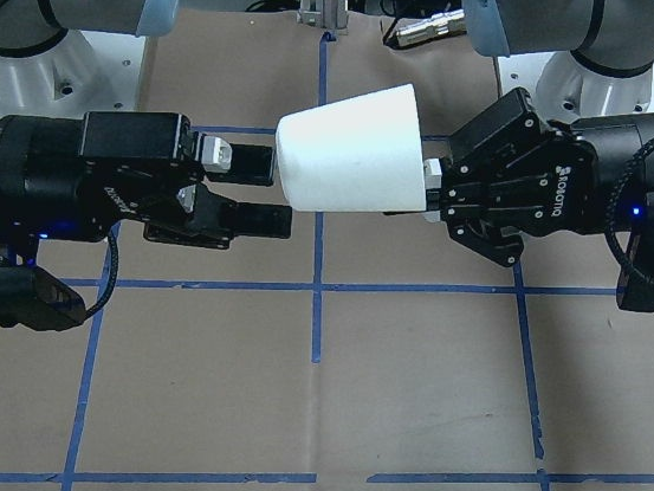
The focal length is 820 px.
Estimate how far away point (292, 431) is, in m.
0.875
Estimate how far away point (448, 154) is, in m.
0.517
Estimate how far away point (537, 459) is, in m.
0.872
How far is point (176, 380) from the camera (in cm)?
90.1
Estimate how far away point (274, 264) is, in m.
0.987
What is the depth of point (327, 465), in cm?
86.1
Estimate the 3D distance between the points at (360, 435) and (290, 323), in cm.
16.2
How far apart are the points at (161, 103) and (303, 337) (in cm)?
41.3
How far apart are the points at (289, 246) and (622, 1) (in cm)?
47.6
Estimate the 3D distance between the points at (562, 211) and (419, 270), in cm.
44.8
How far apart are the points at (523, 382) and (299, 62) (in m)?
0.571
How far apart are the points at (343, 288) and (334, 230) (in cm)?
8.7
